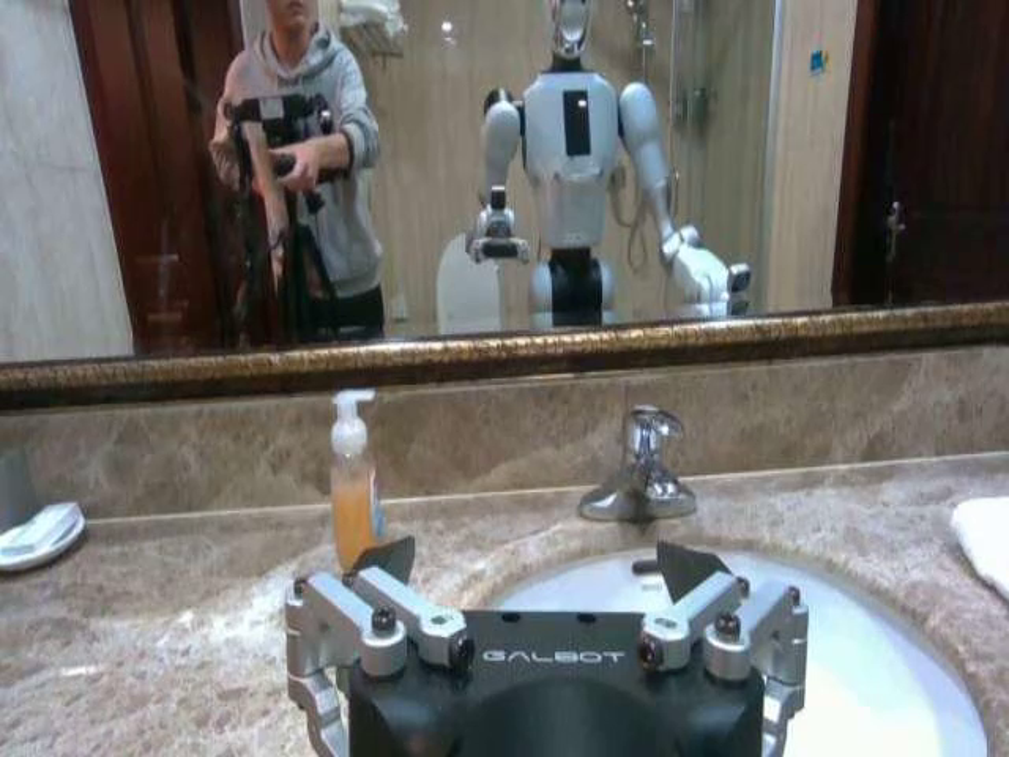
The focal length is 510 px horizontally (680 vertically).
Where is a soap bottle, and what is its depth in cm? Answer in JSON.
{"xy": [358, 524], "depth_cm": 56.1}
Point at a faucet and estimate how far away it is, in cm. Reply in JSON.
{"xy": [642, 492], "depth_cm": 66.1}
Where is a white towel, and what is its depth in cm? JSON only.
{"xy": [979, 519], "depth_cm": 57.0}
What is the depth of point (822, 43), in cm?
189.9
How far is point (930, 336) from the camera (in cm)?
71.6
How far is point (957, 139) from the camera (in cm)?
149.8
